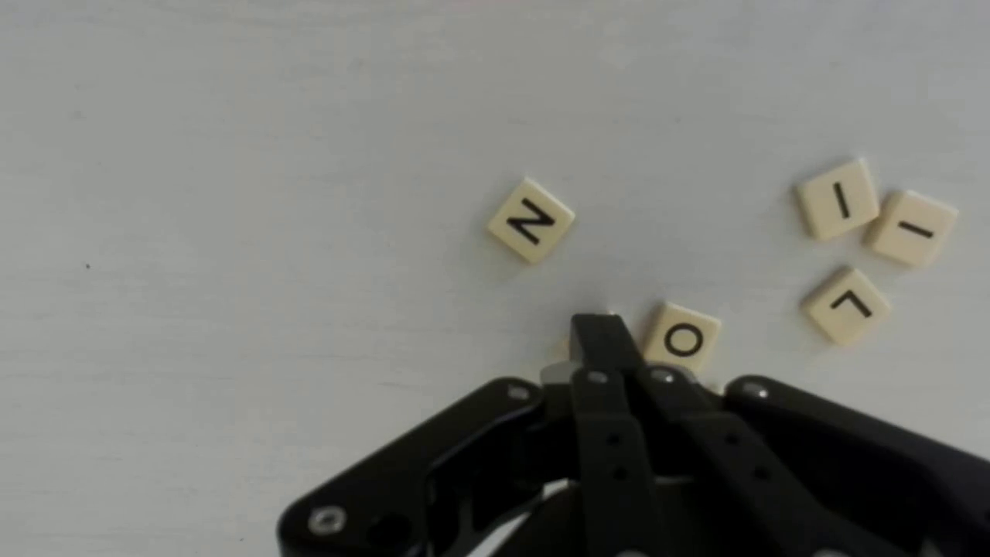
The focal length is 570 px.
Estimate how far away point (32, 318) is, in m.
0.177
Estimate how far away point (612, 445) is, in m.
0.095
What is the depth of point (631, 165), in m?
0.160
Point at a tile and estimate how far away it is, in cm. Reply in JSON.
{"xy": [530, 221], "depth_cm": 16.4}
